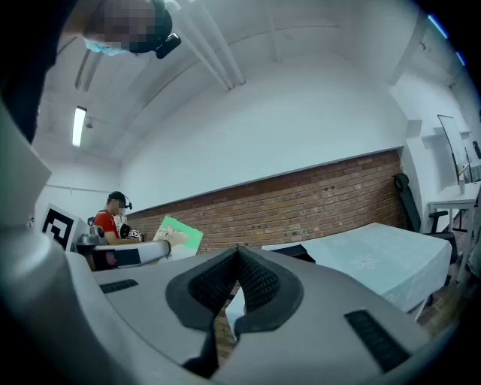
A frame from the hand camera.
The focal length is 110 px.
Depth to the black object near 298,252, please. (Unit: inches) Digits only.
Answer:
25.2
